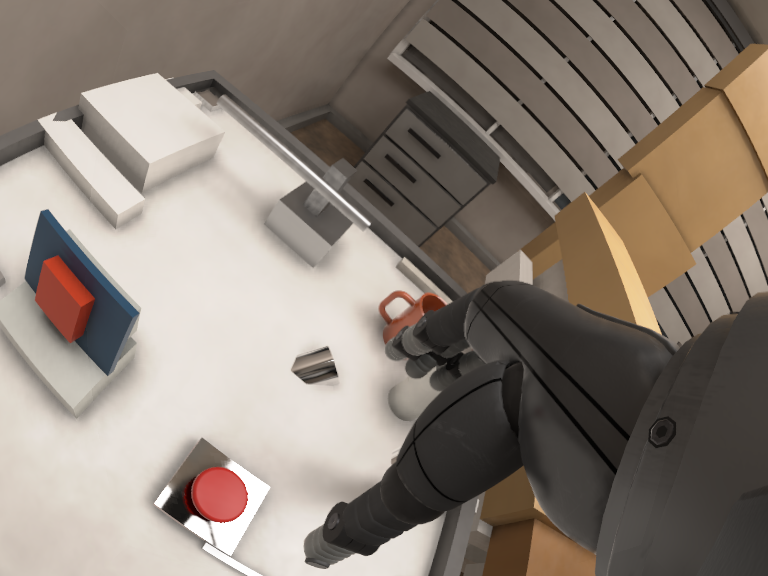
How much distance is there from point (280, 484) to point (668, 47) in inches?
120.19

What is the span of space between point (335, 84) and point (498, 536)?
290.7 centimetres

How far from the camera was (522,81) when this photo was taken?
223.0cm

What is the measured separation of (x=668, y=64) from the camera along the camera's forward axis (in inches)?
69.23

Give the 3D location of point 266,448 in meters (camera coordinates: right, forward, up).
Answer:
(-0.137, 0.403, -0.188)

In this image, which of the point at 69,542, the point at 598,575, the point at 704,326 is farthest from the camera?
the point at 704,326

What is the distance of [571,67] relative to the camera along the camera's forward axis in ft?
6.74

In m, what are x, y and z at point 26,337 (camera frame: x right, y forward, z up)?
(-0.347, 0.251, -0.048)

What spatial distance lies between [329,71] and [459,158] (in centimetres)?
111.0

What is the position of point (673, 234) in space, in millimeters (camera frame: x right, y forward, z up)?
(948, 985, 175)

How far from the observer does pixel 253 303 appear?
0.50 metres

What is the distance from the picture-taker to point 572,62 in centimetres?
203.2

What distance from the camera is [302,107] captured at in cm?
244.7

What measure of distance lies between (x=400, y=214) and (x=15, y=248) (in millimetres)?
2184

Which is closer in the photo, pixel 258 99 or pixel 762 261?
pixel 258 99

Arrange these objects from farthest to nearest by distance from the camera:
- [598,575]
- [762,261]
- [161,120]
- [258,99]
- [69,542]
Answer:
[762,261]
[258,99]
[161,120]
[69,542]
[598,575]

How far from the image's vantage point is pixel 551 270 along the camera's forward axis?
75.9 centimetres

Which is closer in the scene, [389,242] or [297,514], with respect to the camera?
[297,514]

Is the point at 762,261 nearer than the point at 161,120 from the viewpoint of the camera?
No

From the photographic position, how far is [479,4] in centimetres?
201.0

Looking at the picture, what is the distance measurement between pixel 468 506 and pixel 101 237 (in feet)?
2.09

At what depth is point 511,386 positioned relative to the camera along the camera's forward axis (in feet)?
0.24

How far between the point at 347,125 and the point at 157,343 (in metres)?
2.80
